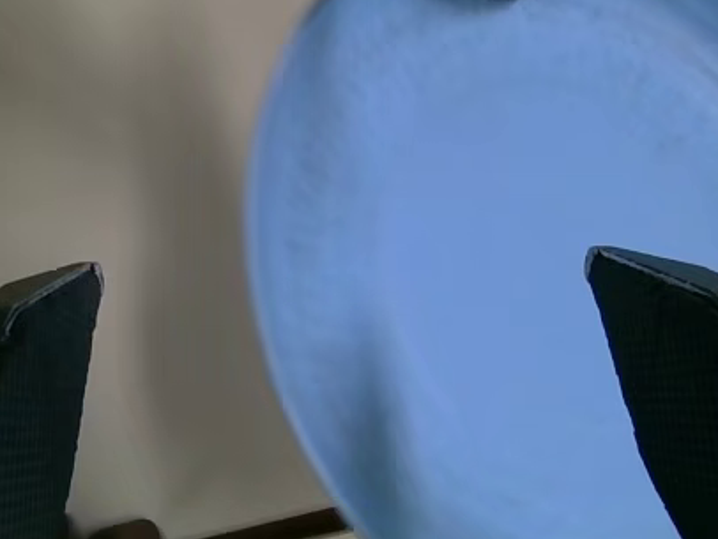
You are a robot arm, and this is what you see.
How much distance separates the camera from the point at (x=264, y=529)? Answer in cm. 21.9
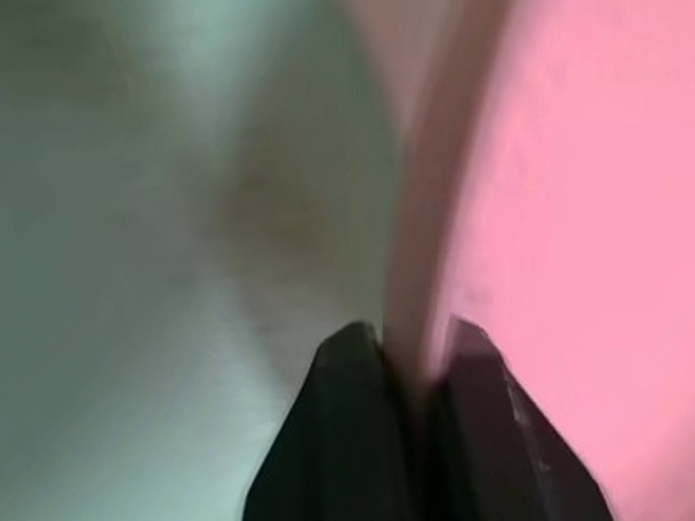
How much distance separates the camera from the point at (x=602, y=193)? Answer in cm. 11.7
